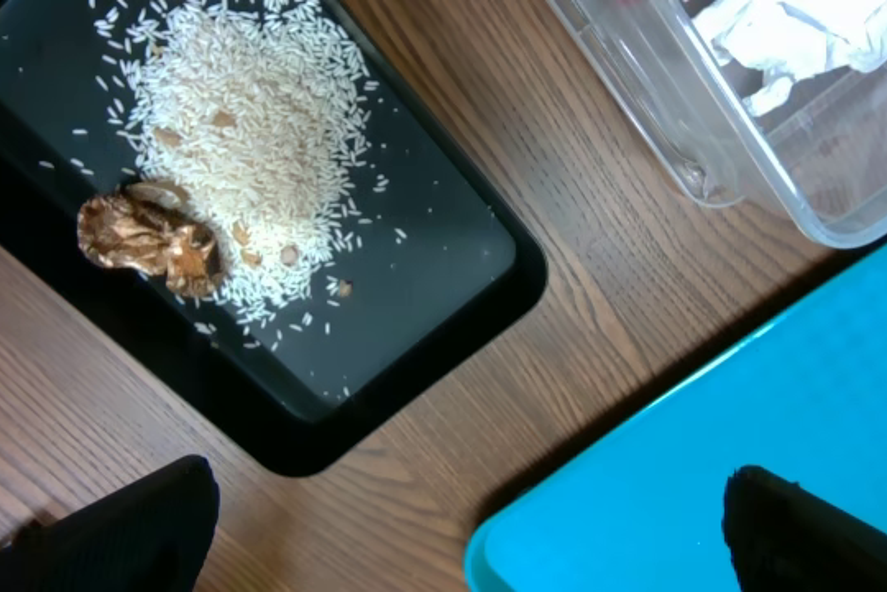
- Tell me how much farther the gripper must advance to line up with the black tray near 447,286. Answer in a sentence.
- To be level with the black tray near 447,286, the gripper must still advance 19.7 centimeters.
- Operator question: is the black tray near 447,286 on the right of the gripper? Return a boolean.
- false
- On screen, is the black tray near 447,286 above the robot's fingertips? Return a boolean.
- True.
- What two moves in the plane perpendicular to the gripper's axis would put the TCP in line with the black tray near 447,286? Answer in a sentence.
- The gripper should go 1.5 centimeters to the left and 5.2 centimeters down.
